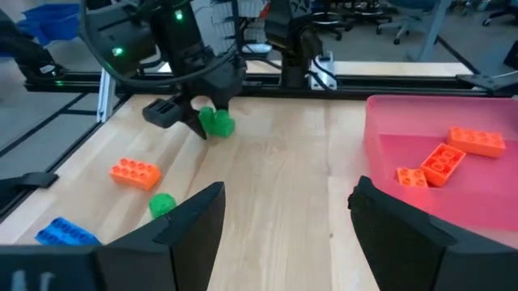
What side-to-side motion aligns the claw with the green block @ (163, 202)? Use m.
Something like 0.121 m left.

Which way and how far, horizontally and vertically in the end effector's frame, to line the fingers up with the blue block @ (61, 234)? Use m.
The gripper should go 0.232 m left and 0.136 m down.

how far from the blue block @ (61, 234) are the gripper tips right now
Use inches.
Around 11.9 in to the blue block @ (61, 234).

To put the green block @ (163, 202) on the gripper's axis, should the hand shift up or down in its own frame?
Move down.

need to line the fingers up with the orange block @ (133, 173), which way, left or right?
Left, as far as I can tell.

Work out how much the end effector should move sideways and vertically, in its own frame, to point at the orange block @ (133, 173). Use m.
Go 0.185 m left and 0.104 m down.

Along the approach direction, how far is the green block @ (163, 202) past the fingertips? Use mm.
About 158 mm, forward only.

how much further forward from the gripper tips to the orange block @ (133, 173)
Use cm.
Around 22.6 cm forward.

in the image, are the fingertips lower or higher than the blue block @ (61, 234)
The fingertips are higher in the image.

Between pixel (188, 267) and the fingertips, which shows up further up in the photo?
In the photo, the fingertips appear further up.

